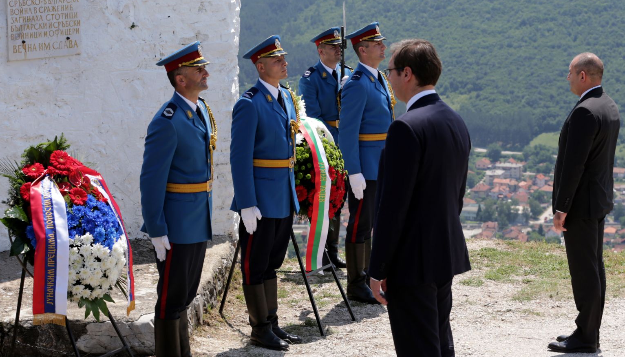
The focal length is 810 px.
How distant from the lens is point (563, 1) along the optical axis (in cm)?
4138

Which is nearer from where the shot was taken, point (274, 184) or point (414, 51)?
point (414, 51)

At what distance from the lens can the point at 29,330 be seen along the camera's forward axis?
524 centimetres

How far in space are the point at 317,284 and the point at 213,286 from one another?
130 centimetres

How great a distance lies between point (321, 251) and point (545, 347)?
1.80m

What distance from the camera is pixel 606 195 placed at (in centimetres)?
532

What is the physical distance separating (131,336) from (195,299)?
28.1 inches

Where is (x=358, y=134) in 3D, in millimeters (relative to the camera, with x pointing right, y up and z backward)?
(383, 363, -6657)

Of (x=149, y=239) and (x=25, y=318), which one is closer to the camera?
(x=25, y=318)

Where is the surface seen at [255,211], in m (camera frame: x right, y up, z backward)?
(-0.38, -0.22, -5.41)

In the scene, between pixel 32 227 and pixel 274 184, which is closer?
pixel 32 227

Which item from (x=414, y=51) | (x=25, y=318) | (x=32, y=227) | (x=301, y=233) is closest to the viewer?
(x=414, y=51)

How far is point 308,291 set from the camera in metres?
6.19

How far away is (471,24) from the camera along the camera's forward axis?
133 feet

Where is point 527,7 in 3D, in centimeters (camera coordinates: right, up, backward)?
(1119, 890, -4189)

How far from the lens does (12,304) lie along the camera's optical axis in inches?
221

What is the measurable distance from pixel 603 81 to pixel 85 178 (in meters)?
32.0

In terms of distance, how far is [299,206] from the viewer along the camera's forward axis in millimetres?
6284

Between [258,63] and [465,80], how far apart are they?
3089 centimetres

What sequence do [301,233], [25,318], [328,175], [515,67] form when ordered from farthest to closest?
[515,67] > [301,233] > [328,175] > [25,318]

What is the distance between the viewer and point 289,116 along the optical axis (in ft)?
18.7

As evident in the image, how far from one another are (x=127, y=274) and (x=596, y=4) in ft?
132

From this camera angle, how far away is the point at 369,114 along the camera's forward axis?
264 inches
